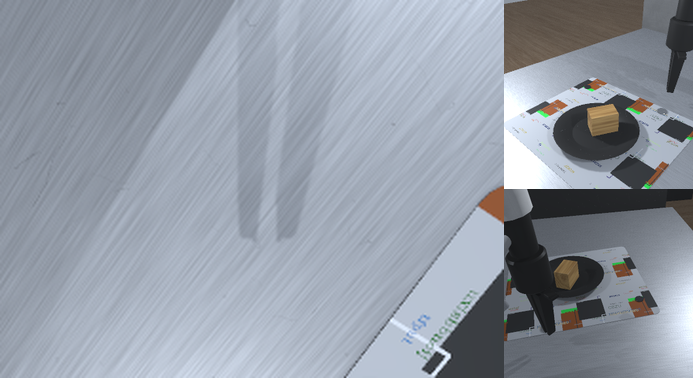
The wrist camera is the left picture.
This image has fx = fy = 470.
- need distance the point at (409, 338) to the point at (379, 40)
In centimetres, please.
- 9.5 cm
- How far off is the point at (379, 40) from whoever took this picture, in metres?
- 0.154 m
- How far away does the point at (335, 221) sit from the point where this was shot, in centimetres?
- 15.6 cm
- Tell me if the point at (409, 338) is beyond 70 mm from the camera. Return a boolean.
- True
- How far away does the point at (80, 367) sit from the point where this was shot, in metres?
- 0.153 m
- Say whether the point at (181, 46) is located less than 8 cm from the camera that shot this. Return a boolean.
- False
